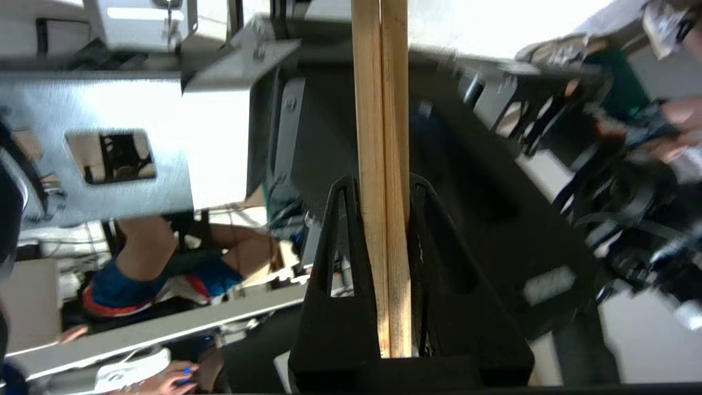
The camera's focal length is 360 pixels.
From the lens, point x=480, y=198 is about 10.3 in away.
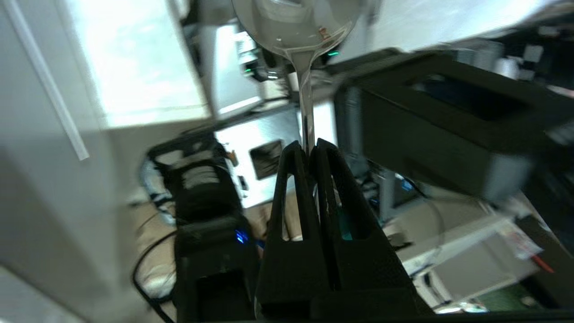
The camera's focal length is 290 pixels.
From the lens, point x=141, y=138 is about 45.4 in away.
